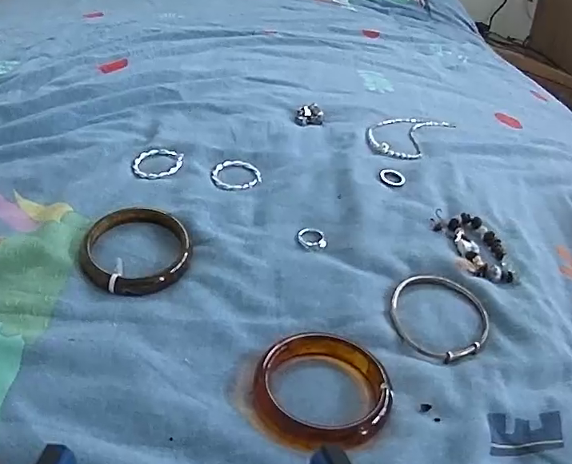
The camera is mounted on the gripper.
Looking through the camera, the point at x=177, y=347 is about 26.2cm away.
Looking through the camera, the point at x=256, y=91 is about 54.9cm away.
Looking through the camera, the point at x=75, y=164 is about 38.6cm away.
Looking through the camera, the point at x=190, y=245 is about 32.4cm away.
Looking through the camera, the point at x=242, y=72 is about 59.7cm away.
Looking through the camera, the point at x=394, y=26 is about 105.7cm away.
